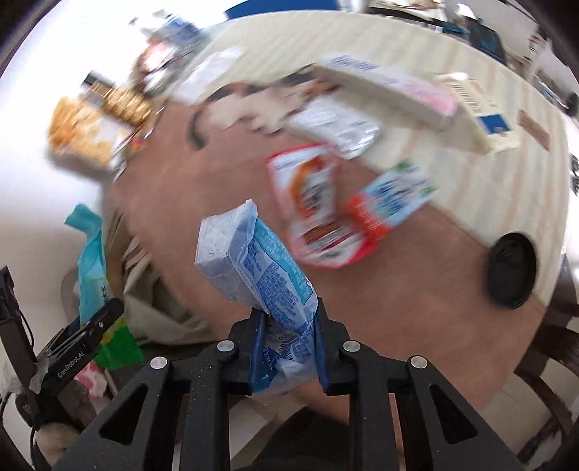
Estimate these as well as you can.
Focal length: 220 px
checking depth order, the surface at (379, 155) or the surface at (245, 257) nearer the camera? The surface at (245, 257).
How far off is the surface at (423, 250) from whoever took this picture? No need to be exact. 0.21 m.
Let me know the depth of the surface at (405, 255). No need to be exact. 0.22 m.
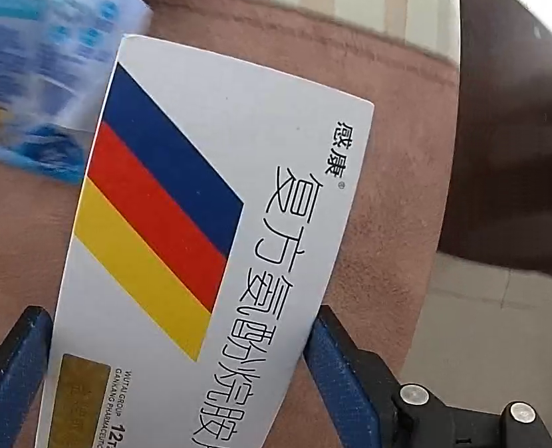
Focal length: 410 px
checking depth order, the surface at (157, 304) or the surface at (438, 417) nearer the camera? The surface at (438, 417).
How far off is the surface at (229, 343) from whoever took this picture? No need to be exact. 0.11 m.
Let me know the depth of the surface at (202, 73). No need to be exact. 0.10 m.
